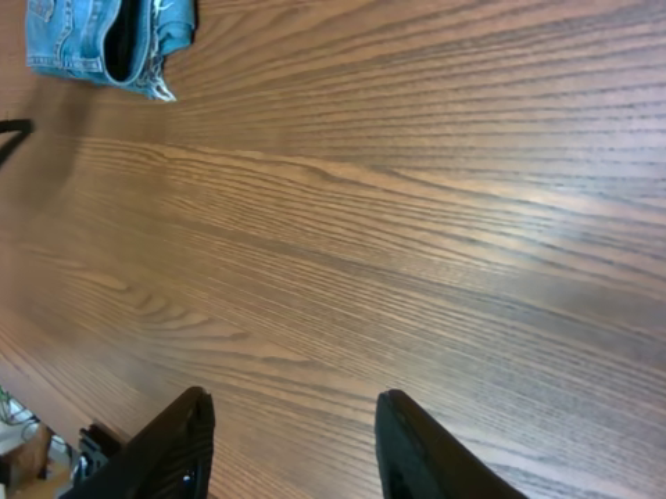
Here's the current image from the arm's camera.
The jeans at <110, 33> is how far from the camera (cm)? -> 40.0
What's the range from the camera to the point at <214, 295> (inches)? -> 17.0
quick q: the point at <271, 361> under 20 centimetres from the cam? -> No.
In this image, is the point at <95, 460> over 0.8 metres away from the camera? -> No.
